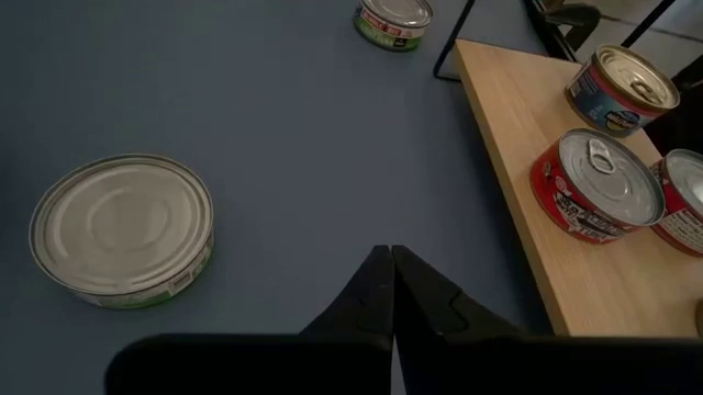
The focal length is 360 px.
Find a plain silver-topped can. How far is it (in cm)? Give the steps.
Pixel: (121, 226)
Endpoints: (121, 156), (121, 307)
Size in pixels = 307 - 156 = 151 px
Actual size: about 8.6 cm
Distance from the camera = focal length * actual size / size in pixels = 360 * 8.6 / 151 = 20.5 cm
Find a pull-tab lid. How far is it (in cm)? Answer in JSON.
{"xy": [609, 175], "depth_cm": 26.0}
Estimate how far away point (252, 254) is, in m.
0.23
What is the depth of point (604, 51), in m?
0.34
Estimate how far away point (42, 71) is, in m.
0.26
